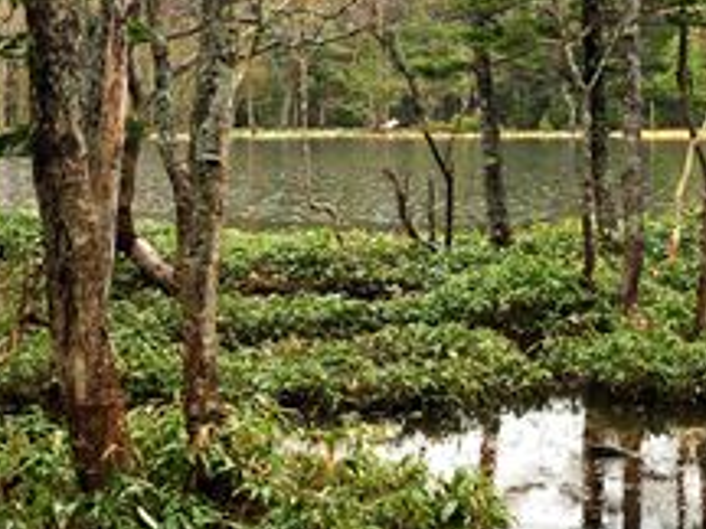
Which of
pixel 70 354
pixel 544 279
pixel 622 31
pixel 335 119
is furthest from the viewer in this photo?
pixel 335 119

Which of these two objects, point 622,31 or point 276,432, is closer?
point 276,432

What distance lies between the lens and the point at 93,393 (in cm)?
709

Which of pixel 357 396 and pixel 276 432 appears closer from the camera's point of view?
pixel 276 432

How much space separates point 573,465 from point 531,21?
9.75 metres

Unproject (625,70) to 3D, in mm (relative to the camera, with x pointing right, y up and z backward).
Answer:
(3239, 2299, -13947)

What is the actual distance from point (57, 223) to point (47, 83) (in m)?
0.77

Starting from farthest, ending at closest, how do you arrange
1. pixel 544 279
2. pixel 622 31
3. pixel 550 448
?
pixel 544 279 > pixel 622 31 > pixel 550 448

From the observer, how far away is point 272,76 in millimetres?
69941

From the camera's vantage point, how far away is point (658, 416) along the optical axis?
12.2m

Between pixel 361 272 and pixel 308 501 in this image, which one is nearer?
pixel 308 501

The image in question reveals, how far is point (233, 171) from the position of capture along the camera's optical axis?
48.6 meters

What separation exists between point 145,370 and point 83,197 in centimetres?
621

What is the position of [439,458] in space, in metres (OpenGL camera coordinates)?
(0.82, -1.78, -11.29)

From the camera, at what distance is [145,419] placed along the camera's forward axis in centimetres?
865

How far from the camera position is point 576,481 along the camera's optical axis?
33.5 feet

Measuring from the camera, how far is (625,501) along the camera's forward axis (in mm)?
9674

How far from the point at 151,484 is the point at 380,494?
4.73 ft

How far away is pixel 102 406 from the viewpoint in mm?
7154

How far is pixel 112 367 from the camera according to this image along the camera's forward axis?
7.12 m

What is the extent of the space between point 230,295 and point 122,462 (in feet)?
32.6

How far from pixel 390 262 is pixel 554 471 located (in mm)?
8984

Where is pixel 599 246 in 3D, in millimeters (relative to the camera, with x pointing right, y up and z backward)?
(3893, 280, -18757)
